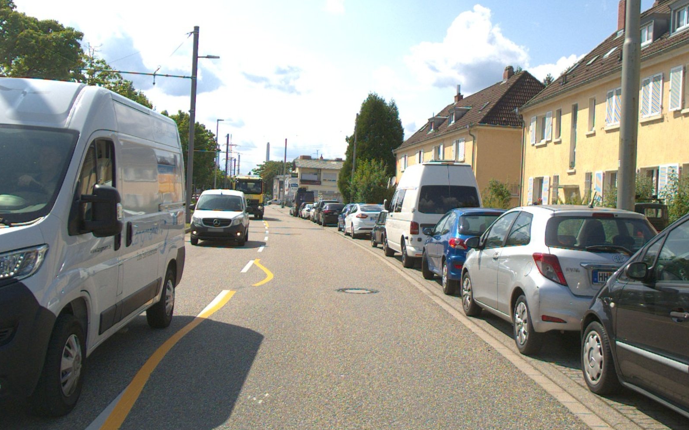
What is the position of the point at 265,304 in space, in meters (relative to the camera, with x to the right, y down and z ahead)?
(-1.16, 1.25, 10.34)

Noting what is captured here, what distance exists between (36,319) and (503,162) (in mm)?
41180

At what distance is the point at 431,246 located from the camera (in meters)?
13.8

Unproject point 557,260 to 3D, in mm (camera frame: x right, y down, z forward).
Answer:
(2131, 434, 7016)

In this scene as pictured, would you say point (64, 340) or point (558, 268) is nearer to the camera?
point (64, 340)

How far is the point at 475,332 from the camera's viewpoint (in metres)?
8.41

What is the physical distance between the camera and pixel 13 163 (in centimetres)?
657

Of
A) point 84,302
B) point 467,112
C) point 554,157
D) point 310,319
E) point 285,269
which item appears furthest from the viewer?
point 467,112

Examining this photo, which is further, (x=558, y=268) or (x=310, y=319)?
(x=310, y=319)

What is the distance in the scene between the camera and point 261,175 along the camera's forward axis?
194ft

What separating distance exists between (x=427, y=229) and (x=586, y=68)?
2089 centimetres

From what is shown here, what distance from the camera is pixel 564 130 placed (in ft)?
102

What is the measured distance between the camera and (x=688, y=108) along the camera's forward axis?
21242 millimetres

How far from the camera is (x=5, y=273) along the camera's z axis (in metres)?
4.79

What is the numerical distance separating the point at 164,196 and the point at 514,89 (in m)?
41.0

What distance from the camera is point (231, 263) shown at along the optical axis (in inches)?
657

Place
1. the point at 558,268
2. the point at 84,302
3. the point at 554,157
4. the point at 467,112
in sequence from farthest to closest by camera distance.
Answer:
the point at 467,112
the point at 554,157
the point at 558,268
the point at 84,302

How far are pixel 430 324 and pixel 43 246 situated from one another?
5.04 meters

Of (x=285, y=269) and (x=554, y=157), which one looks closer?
(x=285, y=269)

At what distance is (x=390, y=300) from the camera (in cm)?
1109

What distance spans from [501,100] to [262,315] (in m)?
38.5

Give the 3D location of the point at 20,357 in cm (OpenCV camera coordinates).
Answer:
(-214, 90, 469)

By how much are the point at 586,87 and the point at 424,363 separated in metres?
24.3
